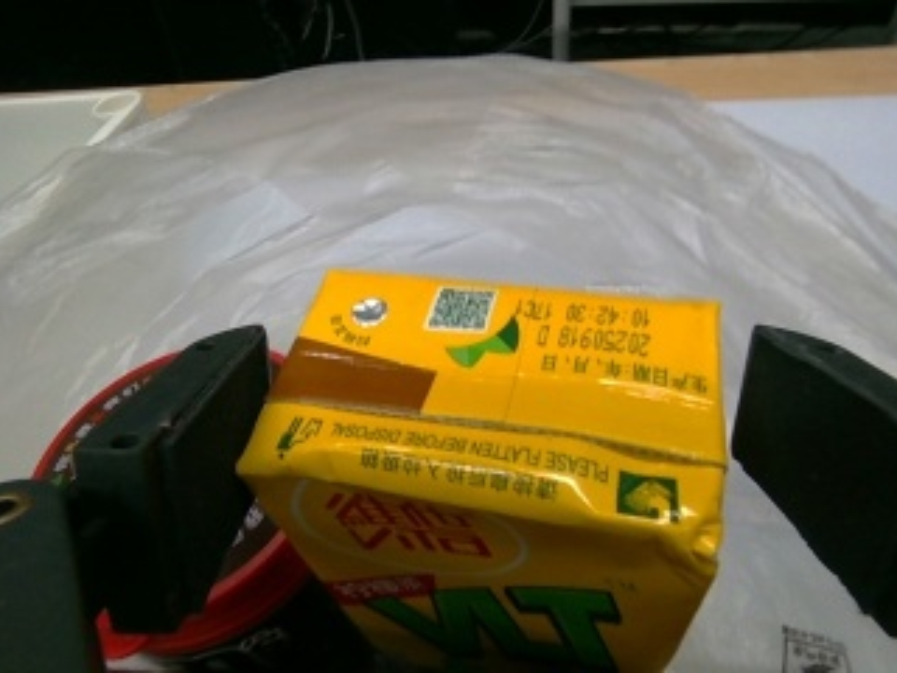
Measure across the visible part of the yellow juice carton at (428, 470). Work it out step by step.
Real span: about 5.4 cm
Edge pixels: (245, 454), (720, 496)
Apparent span = sqrt((720 - 245)^2 + (496 - 454)^2) = 477 px
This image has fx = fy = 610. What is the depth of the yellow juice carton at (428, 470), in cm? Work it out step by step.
Distance from the camera = focal length * real span / apparent span = 610 * 5.4 / 477 = 6.9 cm
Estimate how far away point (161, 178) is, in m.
0.158
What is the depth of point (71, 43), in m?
1.235
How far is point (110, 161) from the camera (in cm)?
15.2
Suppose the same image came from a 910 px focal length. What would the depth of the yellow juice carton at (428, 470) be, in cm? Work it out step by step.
Distance from the camera = focal length * real span / apparent span = 910 * 5.4 / 477 = 10.3 cm
